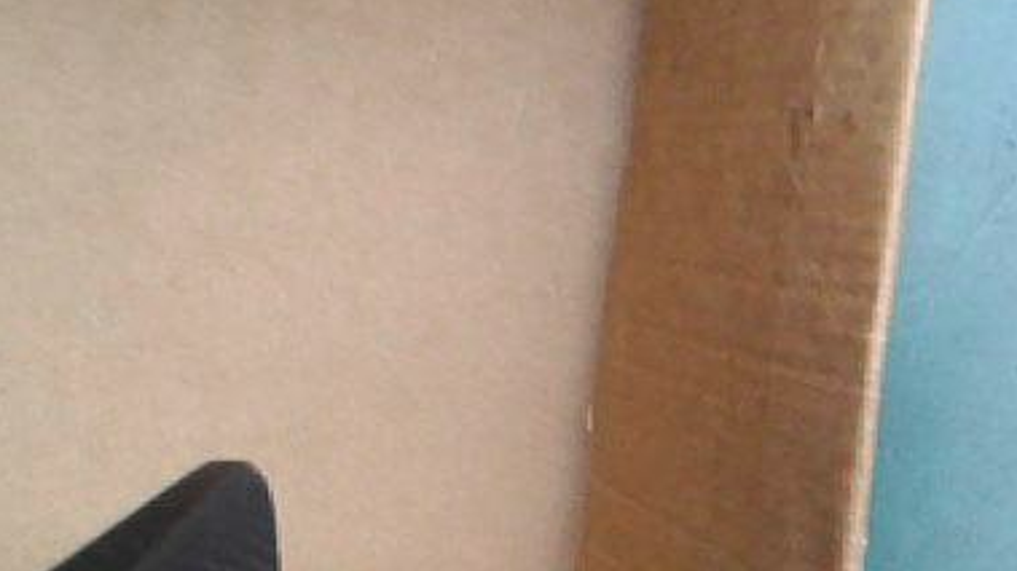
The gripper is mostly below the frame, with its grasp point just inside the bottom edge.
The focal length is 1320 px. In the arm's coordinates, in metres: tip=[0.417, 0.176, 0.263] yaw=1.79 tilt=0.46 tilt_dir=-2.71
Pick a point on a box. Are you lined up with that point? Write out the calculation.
Box: pixel (374, 108)
Where the gripper would land: (752, 422)
Error right in the picture ≈ -0.088 m
Error up in the picture ≈ 0.070 m
Picture right, in the arm's axes = (cos(yaw), sin(yaw)) = (cos(1.79), sin(1.79)) = (-0.217, 0.976)
Picture up, in the arm's axes = (-sin(yaw), cos(yaw)) = (-0.976, -0.217)
Move = error right · picture right + error up · picture up = -0.088 · (-0.217, 0.976) + 0.070 · (-0.976, -0.217) = (-0.049, -0.101) m
Target = tip + move = (0.417, 0.176) + (-0.049, -0.101) = (0.368, 0.075) m
Length of the move = √((-0.049)² + (-0.101)²) = 0.112 m
Lined up (within 0.02 m)? 0.112 ≥ 0.02, so no
